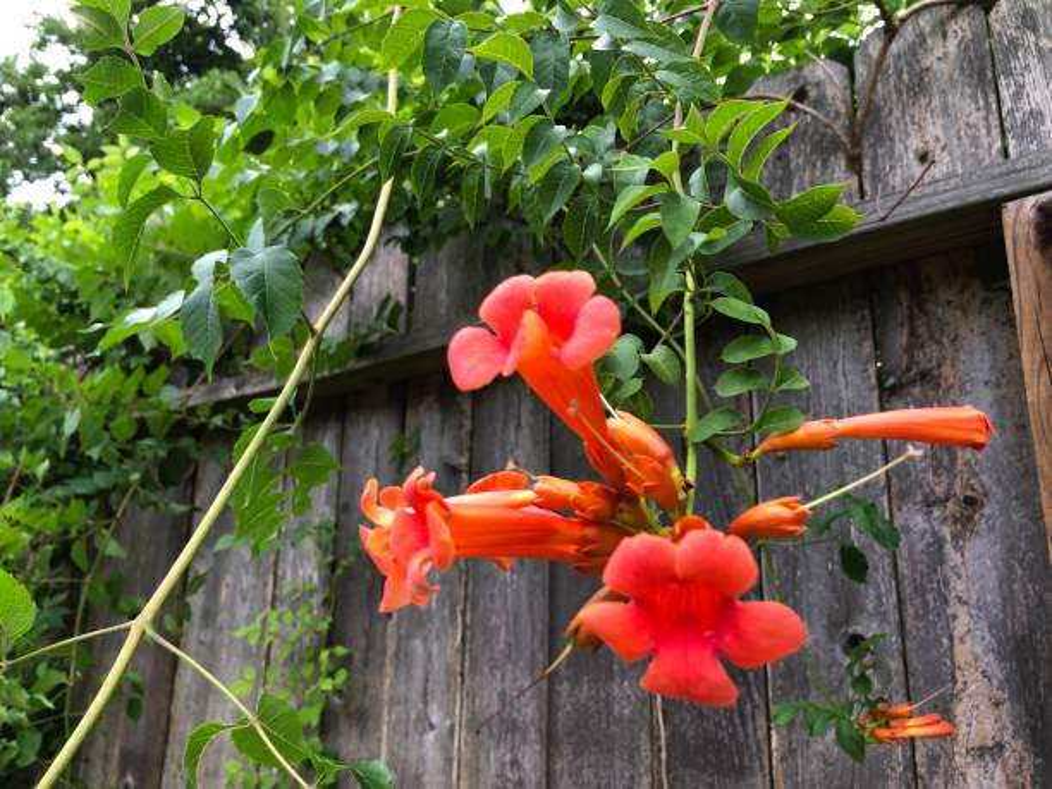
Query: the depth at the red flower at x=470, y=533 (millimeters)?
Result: Estimated at 421 millimeters.
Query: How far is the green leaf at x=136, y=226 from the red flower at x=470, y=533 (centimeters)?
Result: I'd say 25.9 centimeters.
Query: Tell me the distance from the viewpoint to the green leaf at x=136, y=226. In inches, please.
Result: Somewhere near 23.6 inches.
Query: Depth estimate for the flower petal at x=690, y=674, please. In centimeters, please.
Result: 37.4 centimeters from the camera.
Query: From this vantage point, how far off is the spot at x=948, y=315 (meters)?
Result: 0.732 meters.
